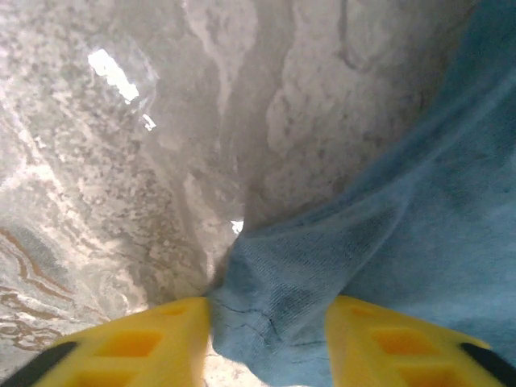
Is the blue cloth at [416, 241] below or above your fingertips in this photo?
Above
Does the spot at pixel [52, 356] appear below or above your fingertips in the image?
Below
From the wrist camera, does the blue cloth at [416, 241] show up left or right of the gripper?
Right
